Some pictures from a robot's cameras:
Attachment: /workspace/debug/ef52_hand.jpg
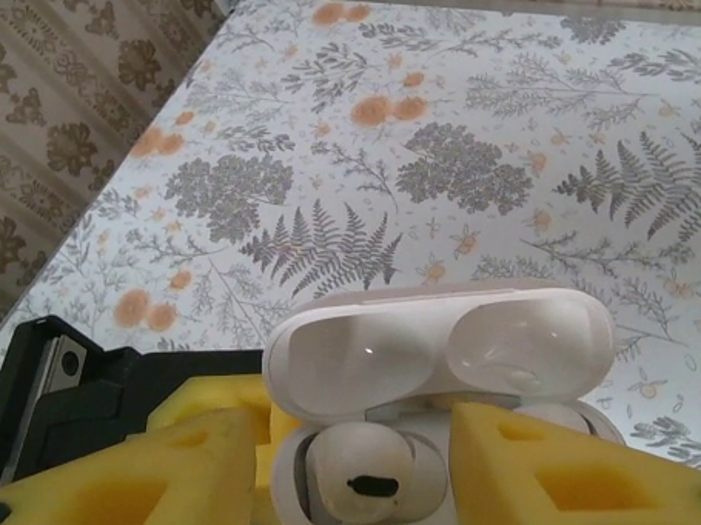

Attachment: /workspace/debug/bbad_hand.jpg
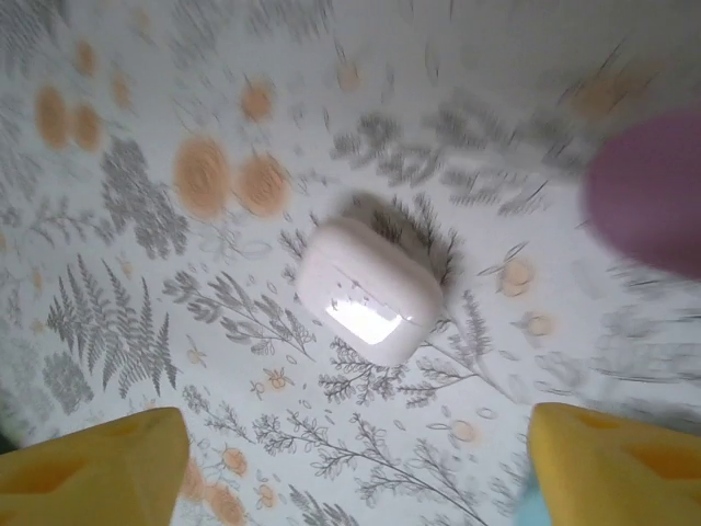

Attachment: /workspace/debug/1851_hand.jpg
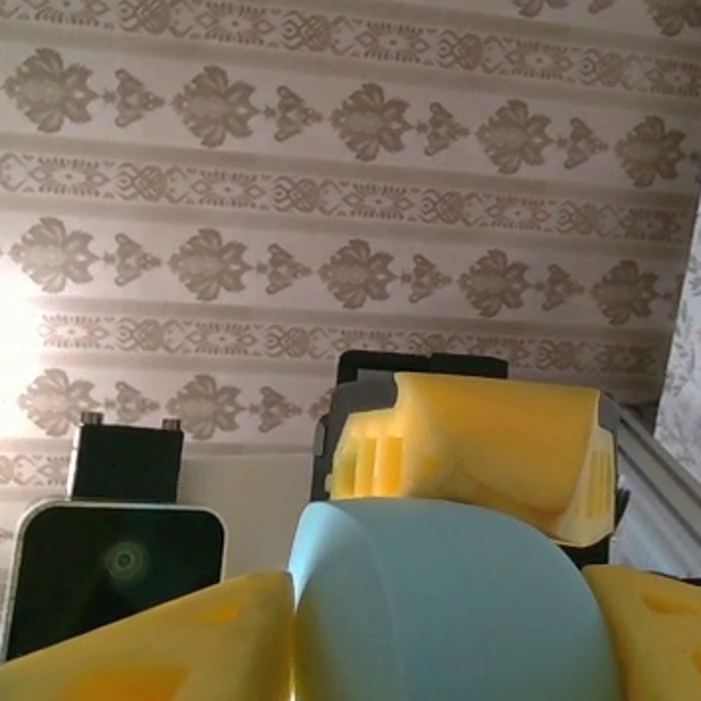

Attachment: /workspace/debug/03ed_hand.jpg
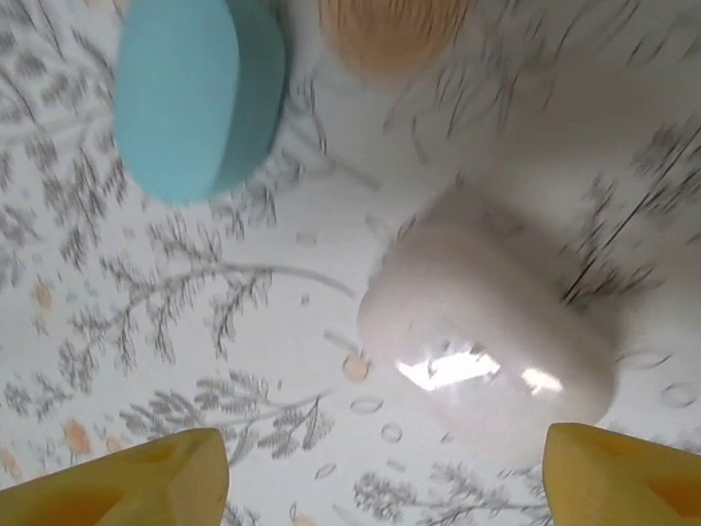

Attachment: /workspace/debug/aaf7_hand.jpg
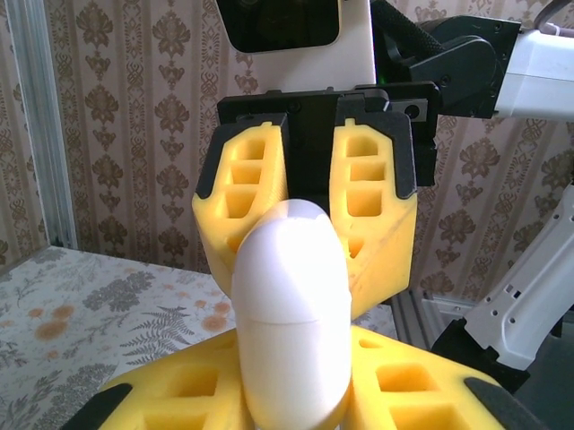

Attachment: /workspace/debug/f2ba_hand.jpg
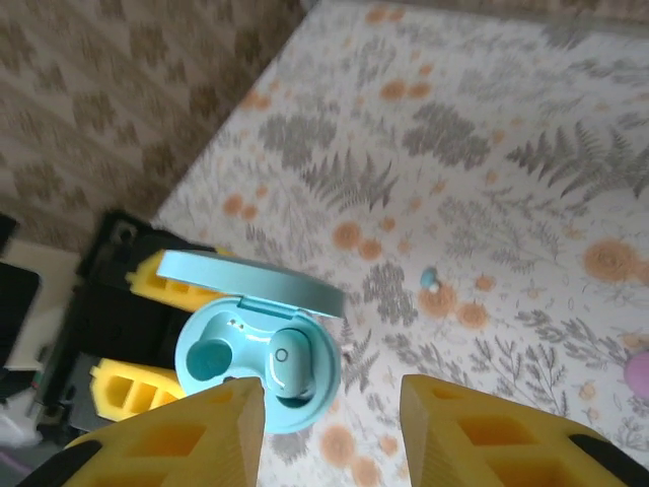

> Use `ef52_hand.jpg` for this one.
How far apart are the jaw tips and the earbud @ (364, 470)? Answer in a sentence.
Distance from the claw tips to the earbud @ (364, 470) is estimated at 0.3 in.
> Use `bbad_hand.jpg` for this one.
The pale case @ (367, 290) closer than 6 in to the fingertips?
Yep.
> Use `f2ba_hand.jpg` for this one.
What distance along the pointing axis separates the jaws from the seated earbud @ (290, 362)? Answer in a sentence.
Ignoring sideways offset, the seated earbud @ (290, 362) is ahead of the fingertips along the gripper's axis by 1.0 in.
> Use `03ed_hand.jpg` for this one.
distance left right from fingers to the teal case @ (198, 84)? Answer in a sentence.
Seen from the wrist camera, the teal case @ (198, 84) is offset from the fingertips by 1.7 in to the left.
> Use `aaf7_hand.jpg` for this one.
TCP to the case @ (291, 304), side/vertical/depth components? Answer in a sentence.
Using the gripper's own axes, the move from the fingertips to the case @ (291, 304) is 0.1 in to the left, 1.3 in up and 1.0 in back.
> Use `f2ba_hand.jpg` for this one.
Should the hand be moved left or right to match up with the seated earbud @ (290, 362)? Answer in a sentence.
Horizontally, the seated earbud @ (290, 362) is offset from the gripper to the left.
